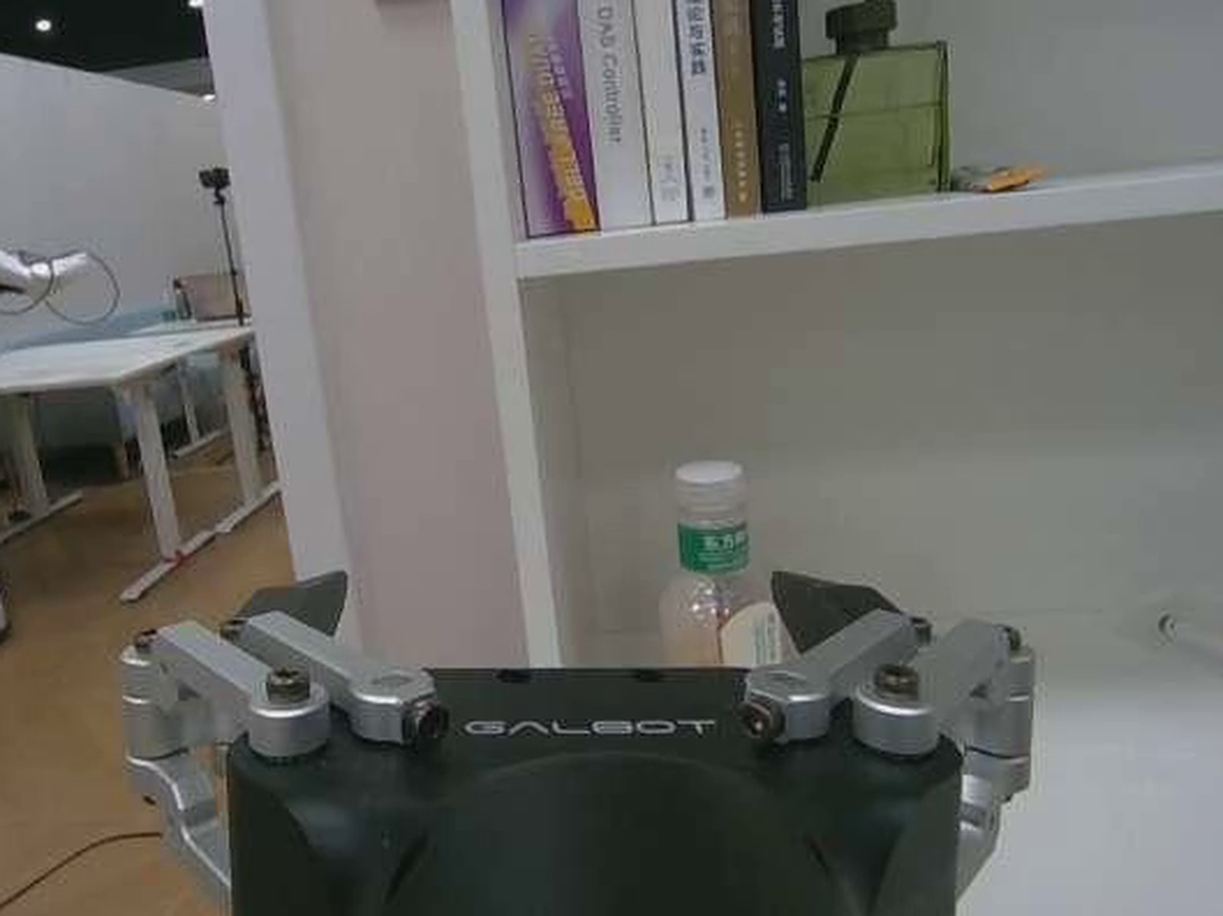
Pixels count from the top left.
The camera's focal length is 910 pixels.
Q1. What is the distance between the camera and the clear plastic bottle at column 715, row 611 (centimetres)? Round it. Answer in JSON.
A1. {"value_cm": 52}

